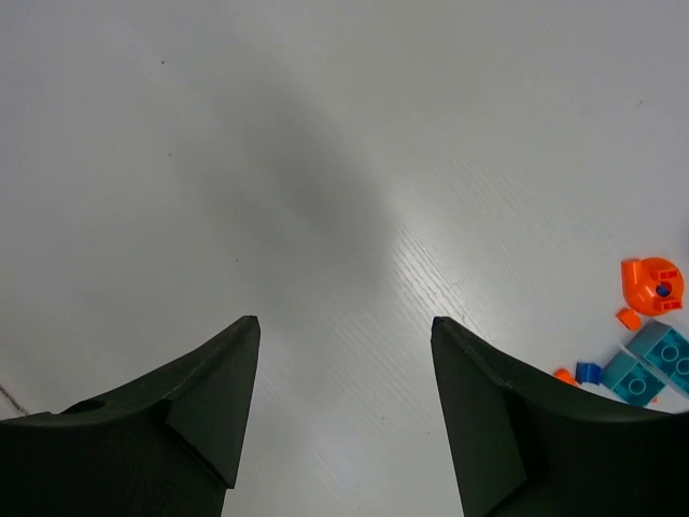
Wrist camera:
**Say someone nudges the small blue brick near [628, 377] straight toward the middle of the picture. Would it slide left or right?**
left

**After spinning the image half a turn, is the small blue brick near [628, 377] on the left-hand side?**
yes

